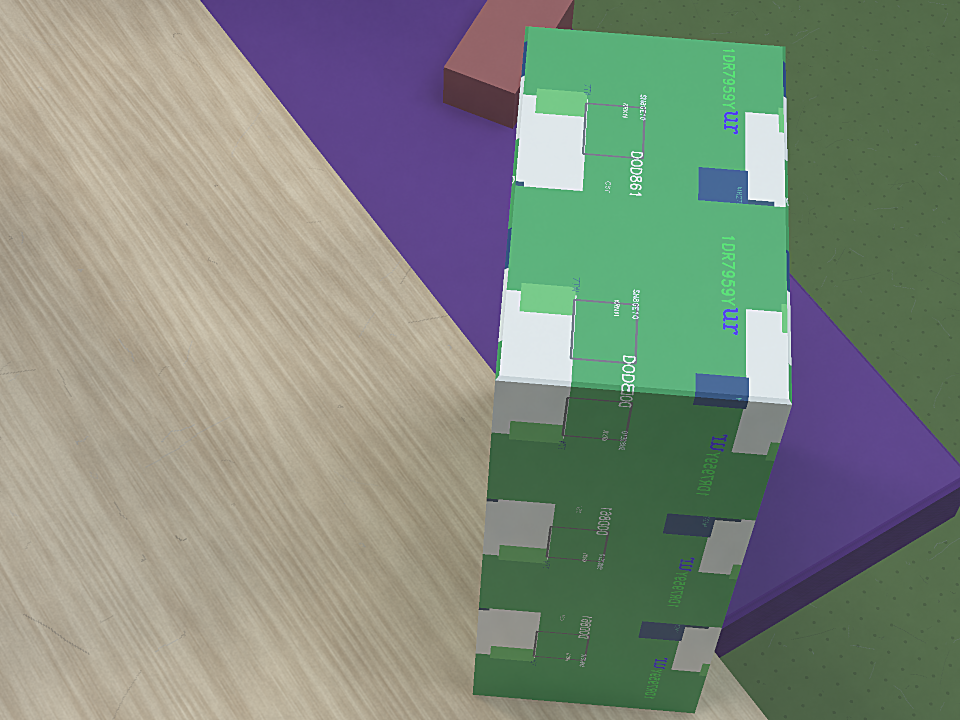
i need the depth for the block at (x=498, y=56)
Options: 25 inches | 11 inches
25 inches
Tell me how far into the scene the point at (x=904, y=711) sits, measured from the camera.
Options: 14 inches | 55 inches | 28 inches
55 inches
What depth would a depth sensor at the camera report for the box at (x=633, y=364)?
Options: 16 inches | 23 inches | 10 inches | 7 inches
16 inches
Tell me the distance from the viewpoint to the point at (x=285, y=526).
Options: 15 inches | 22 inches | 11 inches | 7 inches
22 inches
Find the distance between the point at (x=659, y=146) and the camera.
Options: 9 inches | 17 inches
17 inches
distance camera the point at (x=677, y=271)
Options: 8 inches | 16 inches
16 inches
